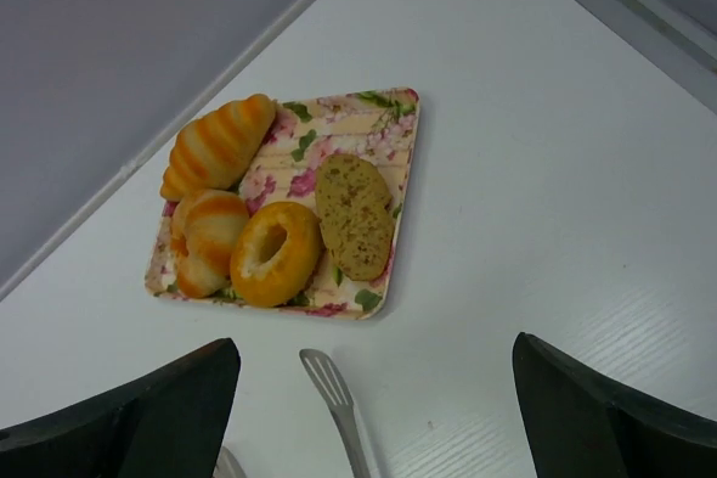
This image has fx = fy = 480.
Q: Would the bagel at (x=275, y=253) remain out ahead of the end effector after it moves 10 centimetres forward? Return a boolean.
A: True
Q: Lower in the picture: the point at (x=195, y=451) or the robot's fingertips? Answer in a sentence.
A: In the picture, the point at (x=195, y=451) appears lower than the robot's fingertips.
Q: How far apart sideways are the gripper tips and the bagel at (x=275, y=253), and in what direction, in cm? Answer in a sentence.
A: The sideways correction needed to align the end effector with the bagel at (x=275, y=253) is 9.8 centimetres left.
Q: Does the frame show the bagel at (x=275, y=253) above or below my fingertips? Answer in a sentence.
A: In the frame, the bagel at (x=275, y=253) is above the fingertips.
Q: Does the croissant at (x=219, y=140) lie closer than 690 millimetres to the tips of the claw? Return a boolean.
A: True
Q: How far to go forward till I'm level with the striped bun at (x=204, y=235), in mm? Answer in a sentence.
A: Looking down the gripper's axis, the fingertips are behind the striped bun at (x=204, y=235) by 237 millimetres.
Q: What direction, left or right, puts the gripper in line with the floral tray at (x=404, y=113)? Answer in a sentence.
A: With the gripper as reference, the floral tray at (x=404, y=113) sits to the right.
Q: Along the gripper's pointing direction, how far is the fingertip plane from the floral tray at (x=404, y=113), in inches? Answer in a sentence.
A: The remaining forward travel before the fingers are even with the floral tray at (x=404, y=113) is 12.3 inches.
